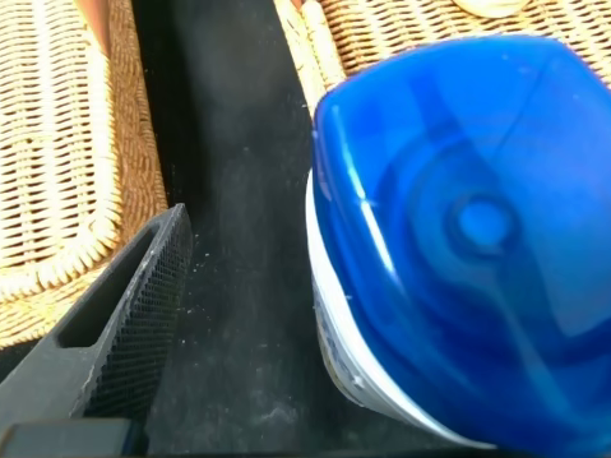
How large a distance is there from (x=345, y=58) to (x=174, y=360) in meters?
0.187

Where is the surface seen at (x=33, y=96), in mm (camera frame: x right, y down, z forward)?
(-157, -77, 238)

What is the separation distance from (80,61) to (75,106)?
31 millimetres

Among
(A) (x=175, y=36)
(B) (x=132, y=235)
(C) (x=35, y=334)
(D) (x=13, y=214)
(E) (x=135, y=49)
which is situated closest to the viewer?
(B) (x=132, y=235)

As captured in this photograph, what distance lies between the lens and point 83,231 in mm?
140

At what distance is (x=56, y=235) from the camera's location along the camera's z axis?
0.684ft

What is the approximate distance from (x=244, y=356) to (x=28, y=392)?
0.130 m

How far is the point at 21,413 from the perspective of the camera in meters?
0.063

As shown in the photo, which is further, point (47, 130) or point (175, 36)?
point (175, 36)

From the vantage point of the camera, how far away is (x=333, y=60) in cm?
16.3

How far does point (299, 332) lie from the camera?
0.638 feet

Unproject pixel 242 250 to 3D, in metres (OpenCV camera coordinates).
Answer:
(-0.031, 0.011, 0.208)

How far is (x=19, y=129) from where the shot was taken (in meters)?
0.231

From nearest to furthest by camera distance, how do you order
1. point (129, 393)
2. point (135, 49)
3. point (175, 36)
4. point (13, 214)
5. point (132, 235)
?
point (129, 393), point (132, 235), point (13, 214), point (135, 49), point (175, 36)

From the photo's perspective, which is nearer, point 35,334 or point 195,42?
point 35,334

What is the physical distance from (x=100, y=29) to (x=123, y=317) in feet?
0.455

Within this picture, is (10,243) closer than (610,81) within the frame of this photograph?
Yes

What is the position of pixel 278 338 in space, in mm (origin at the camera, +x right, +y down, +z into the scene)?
(-12, 51, 194)

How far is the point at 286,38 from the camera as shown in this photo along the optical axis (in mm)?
257

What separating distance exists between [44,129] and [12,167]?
0.089 feet

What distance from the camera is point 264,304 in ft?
0.653

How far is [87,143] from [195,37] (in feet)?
0.309

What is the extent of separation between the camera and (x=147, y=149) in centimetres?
21.1
